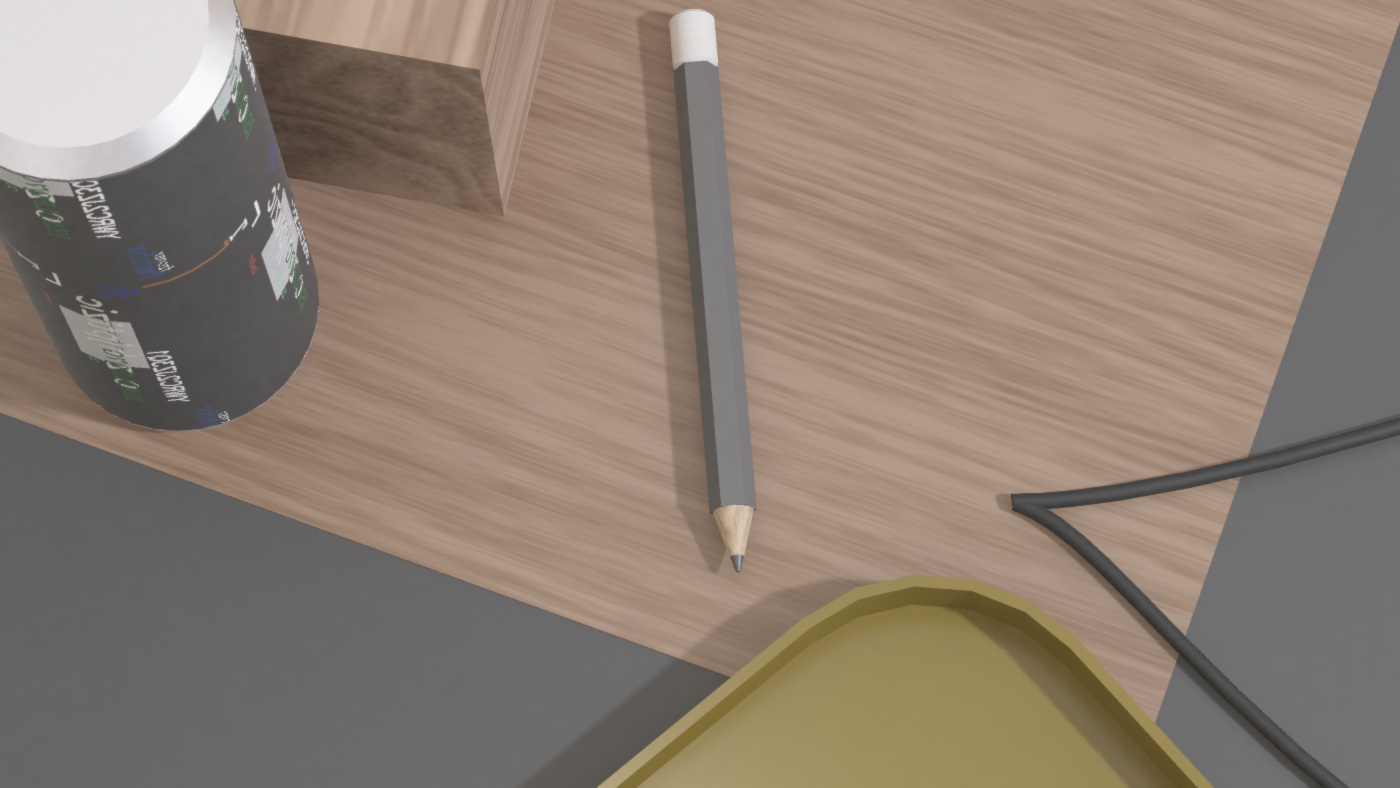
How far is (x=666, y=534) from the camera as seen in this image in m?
0.735

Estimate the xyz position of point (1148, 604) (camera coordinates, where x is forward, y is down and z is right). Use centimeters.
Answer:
(72.5, 4.0, 8.6)

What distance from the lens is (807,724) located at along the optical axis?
0.718 metres

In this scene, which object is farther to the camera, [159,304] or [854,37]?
[854,37]

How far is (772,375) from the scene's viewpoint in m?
0.746

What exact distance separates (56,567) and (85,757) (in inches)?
1.53

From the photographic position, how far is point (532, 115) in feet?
2.511

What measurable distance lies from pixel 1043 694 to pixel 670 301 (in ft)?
0.356

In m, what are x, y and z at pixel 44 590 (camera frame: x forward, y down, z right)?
(0.733, 0.038, -0.127)

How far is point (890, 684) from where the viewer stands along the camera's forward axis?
72.1cm

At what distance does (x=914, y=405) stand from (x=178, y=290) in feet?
0.504

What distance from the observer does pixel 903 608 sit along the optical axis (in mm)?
726

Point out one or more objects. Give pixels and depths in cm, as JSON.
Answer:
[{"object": "pencil", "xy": [713, 279], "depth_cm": 74.3}]

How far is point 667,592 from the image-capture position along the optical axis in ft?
2.398

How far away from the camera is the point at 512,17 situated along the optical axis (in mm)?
720

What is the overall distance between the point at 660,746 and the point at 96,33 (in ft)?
0.574

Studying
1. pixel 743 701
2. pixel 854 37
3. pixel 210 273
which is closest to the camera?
pixel 210 273

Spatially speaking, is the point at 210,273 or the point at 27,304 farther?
the point at 27,304
